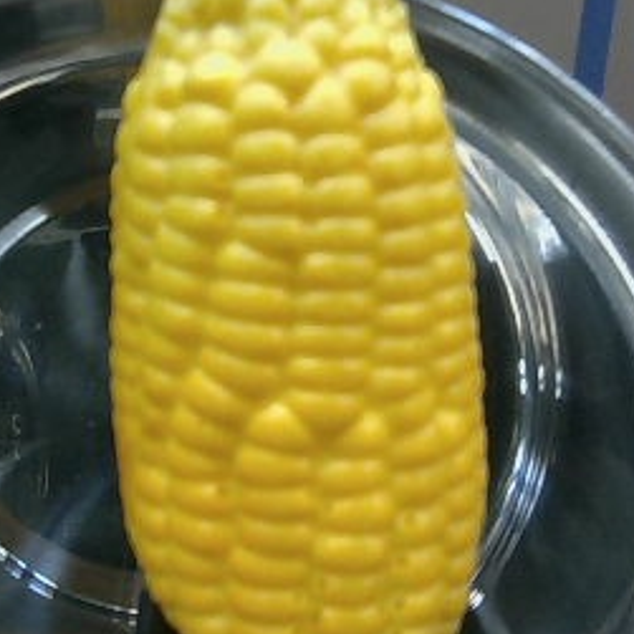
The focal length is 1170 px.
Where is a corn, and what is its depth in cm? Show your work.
Pixel: (294, 304)
Opposite edges: (114, 306), (472, 289)
Span in pixels = √((472 - 114)² + (306 - 289)²) = 358 px
Physical span ≈ 4.3 cm
Depth = focal length × physical span / span in pixels = 1170 × 4.3 / 358 = 14.1 cm
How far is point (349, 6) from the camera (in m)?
0.13
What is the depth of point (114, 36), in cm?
21.9
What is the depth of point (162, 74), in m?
0.13
